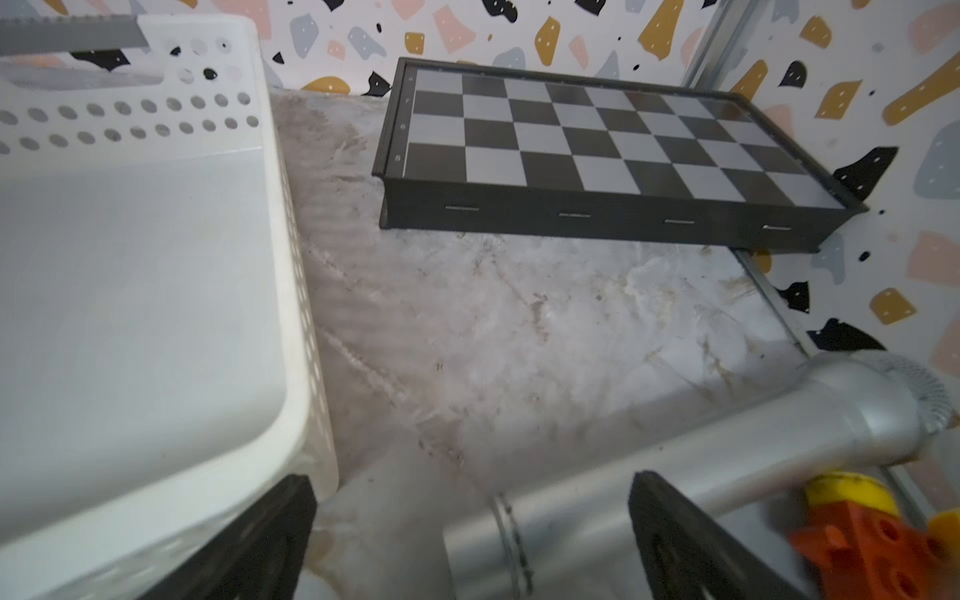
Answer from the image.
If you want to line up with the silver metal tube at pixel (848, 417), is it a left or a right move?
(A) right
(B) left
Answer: (A) right
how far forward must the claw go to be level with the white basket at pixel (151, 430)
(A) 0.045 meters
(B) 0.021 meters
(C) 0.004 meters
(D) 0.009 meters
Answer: (A) 0.045 meters
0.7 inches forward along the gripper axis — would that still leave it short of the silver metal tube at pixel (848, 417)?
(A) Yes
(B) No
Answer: (A) Yes
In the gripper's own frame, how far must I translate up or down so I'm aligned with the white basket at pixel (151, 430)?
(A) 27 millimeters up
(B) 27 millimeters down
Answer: (B) 27 millimeters down
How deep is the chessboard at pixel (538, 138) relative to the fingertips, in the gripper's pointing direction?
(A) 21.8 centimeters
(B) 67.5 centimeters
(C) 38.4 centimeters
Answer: (A) 21.8 centimeters
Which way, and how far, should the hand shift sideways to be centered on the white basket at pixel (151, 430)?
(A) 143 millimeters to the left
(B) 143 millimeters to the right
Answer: (A) 143 millimeters to the left
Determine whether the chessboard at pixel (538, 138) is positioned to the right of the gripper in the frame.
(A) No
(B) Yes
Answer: (B) Yes
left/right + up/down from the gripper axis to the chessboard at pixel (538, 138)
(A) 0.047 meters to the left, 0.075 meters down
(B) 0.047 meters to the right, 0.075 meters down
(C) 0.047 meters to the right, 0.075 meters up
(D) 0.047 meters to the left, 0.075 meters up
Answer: (C) 0.047 meters to the right, 0.075 meters up
